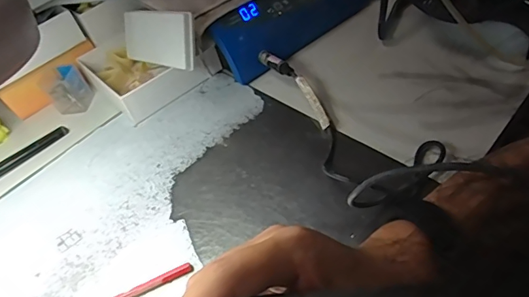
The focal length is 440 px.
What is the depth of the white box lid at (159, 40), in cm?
49.9
